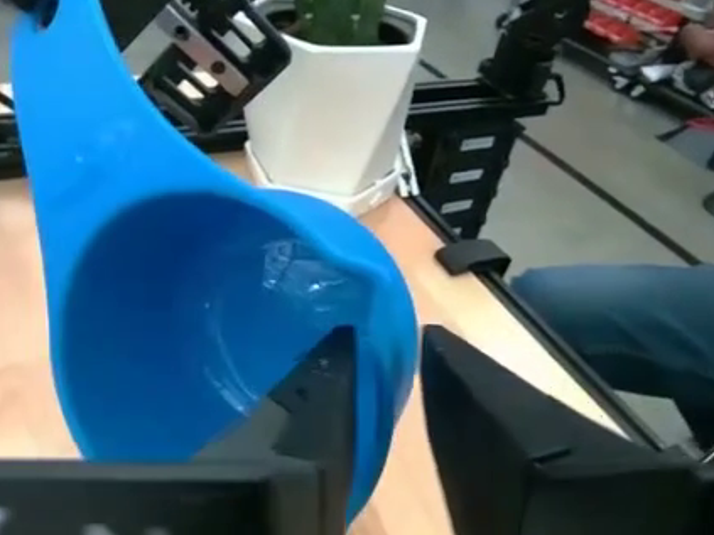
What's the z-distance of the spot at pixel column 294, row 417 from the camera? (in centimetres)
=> The depth is 6.8 centimetres.
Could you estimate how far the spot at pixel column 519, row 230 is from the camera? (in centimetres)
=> Estimated at 192.8 centimetres.
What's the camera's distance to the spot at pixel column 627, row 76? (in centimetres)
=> 315.4 centimetres, roughly.
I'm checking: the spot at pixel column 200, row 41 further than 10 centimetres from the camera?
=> Yes.
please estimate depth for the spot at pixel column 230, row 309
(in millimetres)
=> About 143 millimetres from the camera.
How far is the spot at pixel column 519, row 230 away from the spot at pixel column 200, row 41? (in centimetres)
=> About 182.7 centimetres apart.
